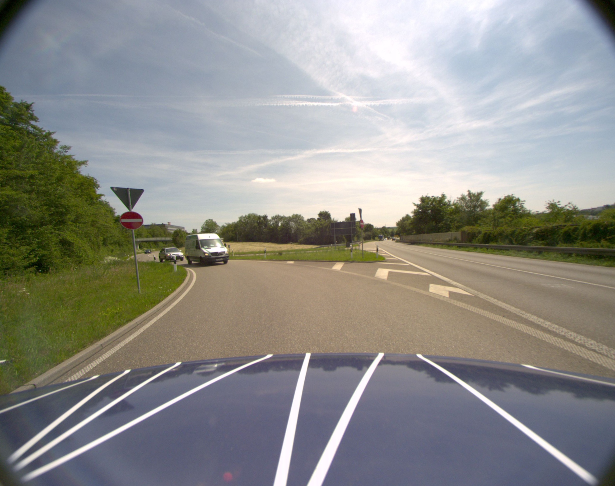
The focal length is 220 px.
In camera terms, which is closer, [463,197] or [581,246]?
[581,246]

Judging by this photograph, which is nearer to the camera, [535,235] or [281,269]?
[281,269]

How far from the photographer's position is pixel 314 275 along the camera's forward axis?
33.9 feet

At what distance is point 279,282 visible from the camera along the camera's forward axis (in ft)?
28.9

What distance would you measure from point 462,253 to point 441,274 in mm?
14331

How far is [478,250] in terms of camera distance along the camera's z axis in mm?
20254

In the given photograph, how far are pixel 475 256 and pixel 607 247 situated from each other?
6914 millimetres

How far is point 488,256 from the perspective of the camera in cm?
1699

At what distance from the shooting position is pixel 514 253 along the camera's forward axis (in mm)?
15896

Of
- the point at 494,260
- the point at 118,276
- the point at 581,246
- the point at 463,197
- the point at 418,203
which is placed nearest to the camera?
the point at 118,276

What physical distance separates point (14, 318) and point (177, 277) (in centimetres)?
593

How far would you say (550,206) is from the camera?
24.4 meters

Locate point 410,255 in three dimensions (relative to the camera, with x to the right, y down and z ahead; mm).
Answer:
(9280, 955, 19639)

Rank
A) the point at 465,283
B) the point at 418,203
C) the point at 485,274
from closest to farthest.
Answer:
1. the point at 465,283
2. the point at 485,274
3. the point at 418,203

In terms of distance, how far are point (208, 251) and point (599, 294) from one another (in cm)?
1844

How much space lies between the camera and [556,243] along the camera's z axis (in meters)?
13.7

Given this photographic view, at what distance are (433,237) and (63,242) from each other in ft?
153

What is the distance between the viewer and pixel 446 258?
53.5 ft

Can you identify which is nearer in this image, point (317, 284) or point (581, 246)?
point (317, 284)

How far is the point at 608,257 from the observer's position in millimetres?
9792

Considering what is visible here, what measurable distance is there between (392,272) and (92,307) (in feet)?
36.0

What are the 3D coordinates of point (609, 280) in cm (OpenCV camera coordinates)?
(1016, 118, 730)

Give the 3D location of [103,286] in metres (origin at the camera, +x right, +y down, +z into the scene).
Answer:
(-7.56, 1.51, 7.96)
